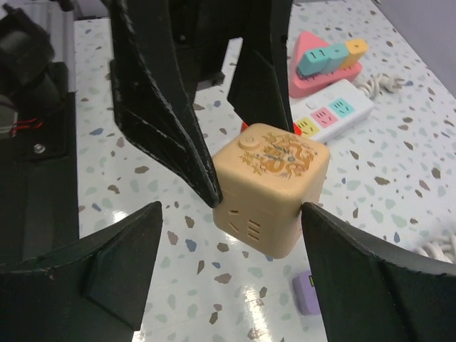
Prompt: Starting at the camera, which would the arm touch after the shorter straight move, the beige dragon cube at x=271, y=170 or the purple power strip?
Response: the beige dragon cube

Prompt: In a camera frame with z pointing forward, is the z-offset from the beige dragon cube at x=271, y=170 to the purple power strip negative or positive?
Response: positive

Prompt: If a gradient fades the image to black at its top edge, which of the purple power strip or the beige dragon cube at x=271, y=170 would be dimmed more?
Response: the beige dragon cube

